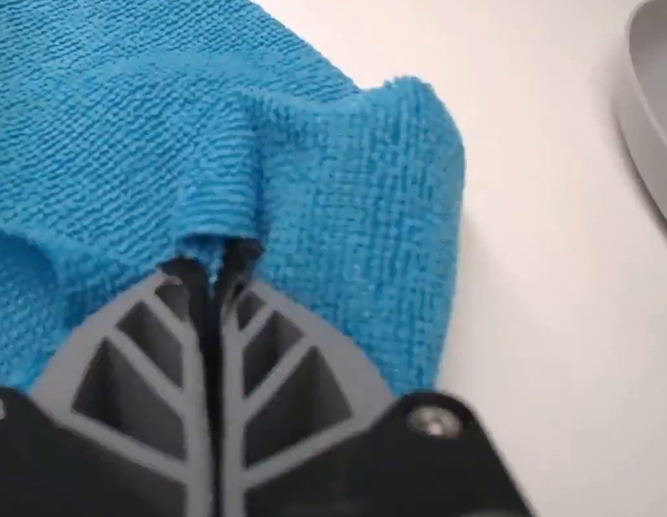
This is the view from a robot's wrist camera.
Pixel (x=519, y=298) is how far from pixel (x=643, y=503) (metres)?
Looks like 0.047 meters.
In terms of distance from the camera, does pixel (x=519, y=298) exceed pixel (x=558, y=81)? (Y/N)
N
Is pixel (x=285, y=142) nearer to the camera than pixel (x=173, y=415), or the other way round?
Pixel (x=173, y=415), I think.
